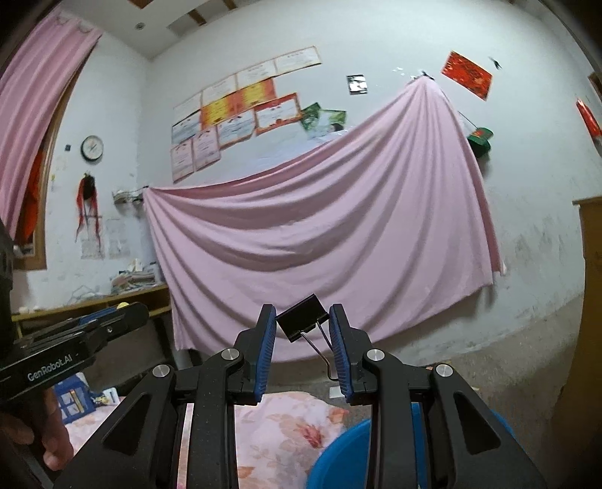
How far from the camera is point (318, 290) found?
3.418ft

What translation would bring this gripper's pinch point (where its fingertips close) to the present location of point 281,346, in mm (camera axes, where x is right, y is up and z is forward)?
(-85, -427, 917)

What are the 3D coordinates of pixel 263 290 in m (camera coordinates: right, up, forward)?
(-0.171, -0.195, 1.108)

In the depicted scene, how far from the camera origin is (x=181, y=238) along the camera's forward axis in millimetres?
1207

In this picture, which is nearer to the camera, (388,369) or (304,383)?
(388,369)

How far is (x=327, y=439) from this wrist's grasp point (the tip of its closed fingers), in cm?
30.5

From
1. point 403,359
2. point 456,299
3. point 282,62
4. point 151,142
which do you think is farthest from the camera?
point 151,142

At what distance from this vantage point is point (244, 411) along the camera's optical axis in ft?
0.999

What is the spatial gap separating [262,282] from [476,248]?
3.404 ft

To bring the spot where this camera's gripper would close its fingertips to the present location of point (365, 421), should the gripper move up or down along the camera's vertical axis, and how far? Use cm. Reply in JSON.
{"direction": "down", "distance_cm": 23.1}

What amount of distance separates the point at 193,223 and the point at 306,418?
3.822 feet

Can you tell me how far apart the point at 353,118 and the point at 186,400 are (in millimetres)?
1254

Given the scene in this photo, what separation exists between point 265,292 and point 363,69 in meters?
1.359

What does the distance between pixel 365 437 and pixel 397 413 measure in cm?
32.9

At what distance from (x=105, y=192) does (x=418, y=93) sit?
1998 millimetres

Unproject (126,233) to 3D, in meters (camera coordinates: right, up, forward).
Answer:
(-1.205, 0.119, 1.287)

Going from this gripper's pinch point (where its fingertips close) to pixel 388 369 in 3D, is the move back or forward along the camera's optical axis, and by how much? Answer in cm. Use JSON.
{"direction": "back", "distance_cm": 6.2}

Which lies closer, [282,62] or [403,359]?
[403,359]

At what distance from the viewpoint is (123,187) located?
1.298 metres

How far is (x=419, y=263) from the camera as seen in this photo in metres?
0.910

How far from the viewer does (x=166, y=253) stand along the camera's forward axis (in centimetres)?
119.5

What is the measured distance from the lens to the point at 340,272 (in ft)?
3.346

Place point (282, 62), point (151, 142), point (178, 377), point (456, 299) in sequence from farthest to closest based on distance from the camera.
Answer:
point (151, 142) → point (282, 62) → point (456, 299) → point (178, 377)

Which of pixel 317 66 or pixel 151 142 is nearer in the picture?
pixel 317 66

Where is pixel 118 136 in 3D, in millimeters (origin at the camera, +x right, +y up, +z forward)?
(-1395, 884, 1218)

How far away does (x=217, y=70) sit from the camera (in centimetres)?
124.0

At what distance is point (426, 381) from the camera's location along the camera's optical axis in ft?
0.204
